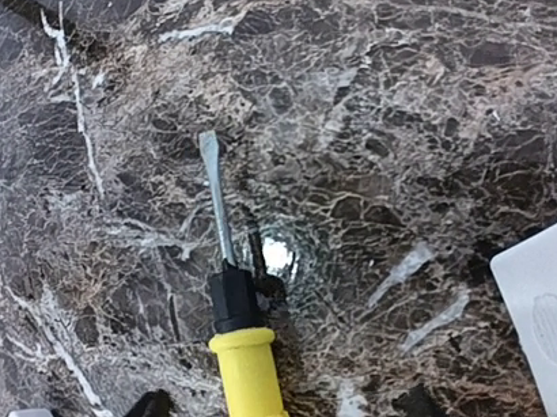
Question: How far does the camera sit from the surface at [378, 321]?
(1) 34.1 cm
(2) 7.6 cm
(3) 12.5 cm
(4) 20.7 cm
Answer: 3

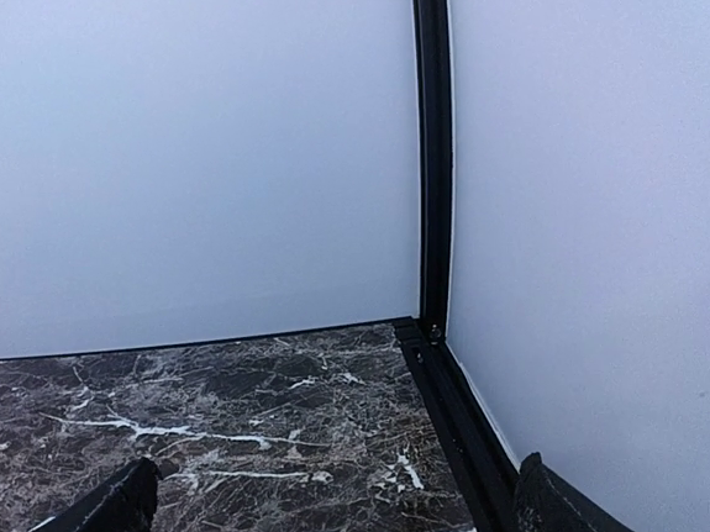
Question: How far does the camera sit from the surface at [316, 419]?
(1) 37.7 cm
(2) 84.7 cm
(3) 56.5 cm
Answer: 1

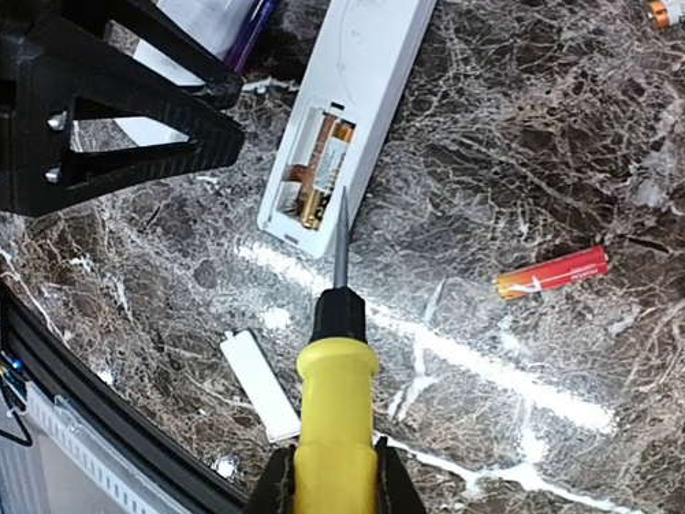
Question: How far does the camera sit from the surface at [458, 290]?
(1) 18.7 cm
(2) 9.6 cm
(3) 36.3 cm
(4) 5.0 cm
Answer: 1

